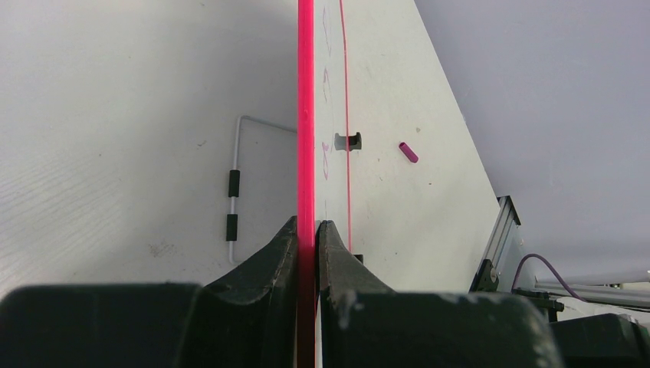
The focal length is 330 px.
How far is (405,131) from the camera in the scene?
1.801 ft

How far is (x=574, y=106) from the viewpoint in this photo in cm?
62.5

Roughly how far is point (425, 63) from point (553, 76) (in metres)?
0.24

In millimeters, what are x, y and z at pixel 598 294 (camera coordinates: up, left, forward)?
(-245, -638, 759)

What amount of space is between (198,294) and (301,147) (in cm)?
8.4

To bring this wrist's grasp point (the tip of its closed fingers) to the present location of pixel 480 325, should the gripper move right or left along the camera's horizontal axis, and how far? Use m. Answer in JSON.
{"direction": "right", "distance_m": 0.020}

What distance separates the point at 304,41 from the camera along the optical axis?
118mm

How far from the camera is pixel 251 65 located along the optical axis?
35.9 cm

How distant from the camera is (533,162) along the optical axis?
28.68 inches

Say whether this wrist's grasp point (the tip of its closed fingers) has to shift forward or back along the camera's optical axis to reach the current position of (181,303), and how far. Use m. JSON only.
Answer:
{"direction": "back", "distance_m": 0.116}

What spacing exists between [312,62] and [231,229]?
23.4 cm

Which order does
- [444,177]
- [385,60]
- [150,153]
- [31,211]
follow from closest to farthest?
[31,211]
[150,153]
[385,60]
[444,177]

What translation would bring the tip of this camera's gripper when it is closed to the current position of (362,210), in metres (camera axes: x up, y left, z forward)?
(-0.013, -0.058, 0.303)

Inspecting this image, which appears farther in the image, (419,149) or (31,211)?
(419,149)

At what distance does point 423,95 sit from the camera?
605mm

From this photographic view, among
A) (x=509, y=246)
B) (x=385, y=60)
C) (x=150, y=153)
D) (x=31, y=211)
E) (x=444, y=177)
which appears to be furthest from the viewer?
(x=509, y=246)

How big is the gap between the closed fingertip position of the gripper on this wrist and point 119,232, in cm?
18.8

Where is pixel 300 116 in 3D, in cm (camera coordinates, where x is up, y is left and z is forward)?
(2.5, 0.8, 11.6)

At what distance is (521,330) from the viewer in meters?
0.03

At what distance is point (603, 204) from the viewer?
699 mm

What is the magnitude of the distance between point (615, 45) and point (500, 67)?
0.17m

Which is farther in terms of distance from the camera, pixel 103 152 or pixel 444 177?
pixel 444 177

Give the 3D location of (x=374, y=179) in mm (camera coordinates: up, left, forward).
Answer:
(12, -74, 480)

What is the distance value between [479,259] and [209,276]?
0.58 metres

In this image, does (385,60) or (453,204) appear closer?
(385,60)

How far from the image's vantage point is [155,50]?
29.2cm

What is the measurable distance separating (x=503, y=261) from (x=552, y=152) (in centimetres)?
26.1
